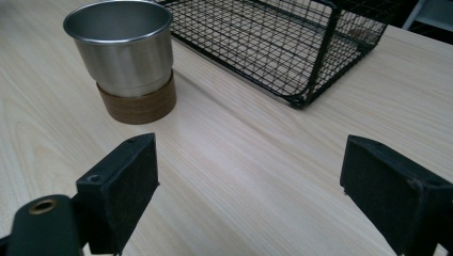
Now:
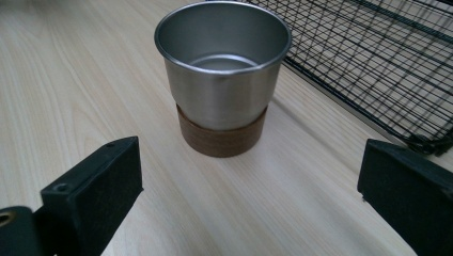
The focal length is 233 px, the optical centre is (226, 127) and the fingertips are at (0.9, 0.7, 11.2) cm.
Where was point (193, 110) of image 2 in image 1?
[108, 82]
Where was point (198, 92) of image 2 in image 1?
[107, 63]
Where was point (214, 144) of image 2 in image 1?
[129, 111]
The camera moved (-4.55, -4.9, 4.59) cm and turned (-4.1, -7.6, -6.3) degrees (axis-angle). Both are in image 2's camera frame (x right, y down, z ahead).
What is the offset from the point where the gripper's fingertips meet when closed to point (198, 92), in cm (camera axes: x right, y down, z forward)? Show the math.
In image 1: (107, 63)
Lens distortion: small
Corrected for the turn = (107, 63) rotated by (4.1, 7.6, 6.3) degrees = (150, 38)
Shift in y = 38 - 92 = -54 px
Pixels from centre = 38 - 127 = -89 px
Depth = (focal length × move down - pixels from centre × move ahead) / shift = (233 × (-4.9) - (-89) × 4.59) / (-54) = (-1141.7 - (-408.51)) / (-54) = -733.19 / (-54) = 13.6 cm
Right of the camera = (x - centre x) × depth / focal length = (198 - 226) × 13.6 / 233 = -1.6 cm
Down from the camera = (y - centre y) × depth / focal length = (92 - 127) × 13.6 / 233 = -2.0 cm
From the fingertips = (right, down, depth) - fingertips = (-1.6, -2.0, 13.6) - (0.9, 0.7, 11.2) = (-2.5, -2.7, 2.4) cm
Would the fingertips close on that exact spot? no
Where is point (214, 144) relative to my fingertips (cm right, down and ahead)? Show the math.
In image 1: (129, 111)
Lens distortion: small
Corrected for the turn = (129, 111) rotated by (4.1, 7.6, 6.3) degrees = (166, 87)
Shift in y = 87 - 144 = -57 px
Pixels from centre = 87 - 127 = -40 px
Depth = (focal length × move down - pixels from centre × move ahead) / shift = (233 × (-4.9) - (-40) × 4.59) / (-57) = (-1141.7 - (-183.6)) / (-57) = -958.1 / (-57) = 16.8 cm
Right of the camera = (x - centre x) × depth / focal length = (214 - 226) × 16.8 / 233 = -0.9 cm
Down from the camera = (y - centre y) × depth / focal length = (144 - 127) × 16.8 / 233 = 1.2 cm
From the fingertips = (right, down, depth) - fingertips = (-0.9, 1.2, 16.8) - (0.9, 0.7, 11.2) = (-1.8, 0.5, 5.6) cm
Would the fingertips close on that exact spot? no
